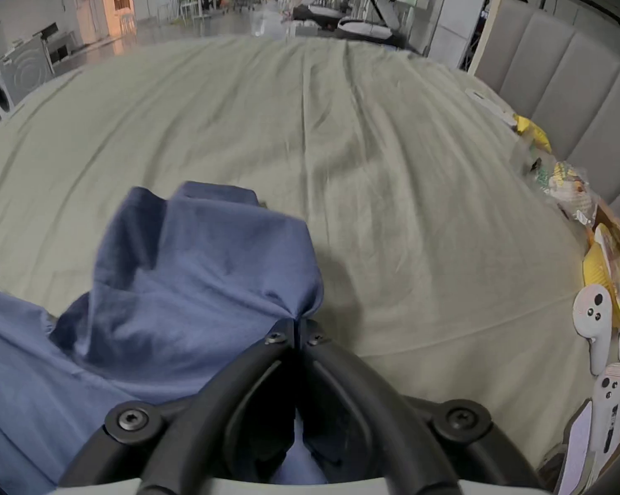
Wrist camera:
Along the camera's viewing axis, pixel (123, 115) is 23cm out.
Looking through the camera, pixel (269, 279) is about 14cm away.
Of pixel (283, 74) and pixel (296, 28), the camera is closer to pixel (283, 74).
Relative to the camera, pixel (147, 329) sits at a depth of 12cm.
In camera coordinates, pixel (218, 142) has a depth of 21cm.
The estimated distance from pixel (296, 28) to pixel (147, 329) is 317cm.
From the lens, pixel (263, 18) is about 278cm away.
